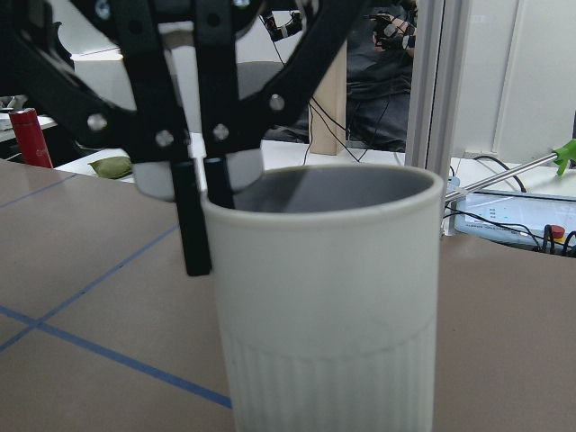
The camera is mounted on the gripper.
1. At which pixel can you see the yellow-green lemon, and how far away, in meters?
I'd need a view that shows the yellow-green lemon, and this one doesn't.
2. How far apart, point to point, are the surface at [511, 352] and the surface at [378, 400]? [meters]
Around 0.371 metres
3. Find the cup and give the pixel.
[333, 314]
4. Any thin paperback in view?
No
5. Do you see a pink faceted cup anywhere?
No
